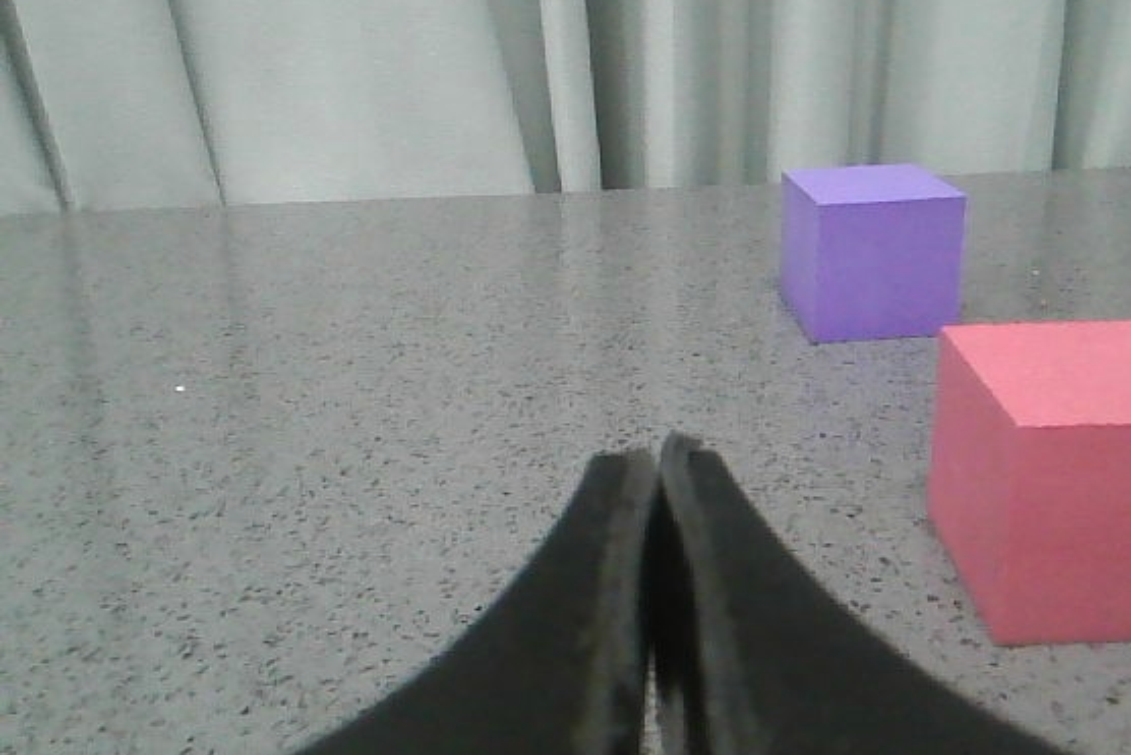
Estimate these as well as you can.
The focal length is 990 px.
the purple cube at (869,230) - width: 78 millimetres
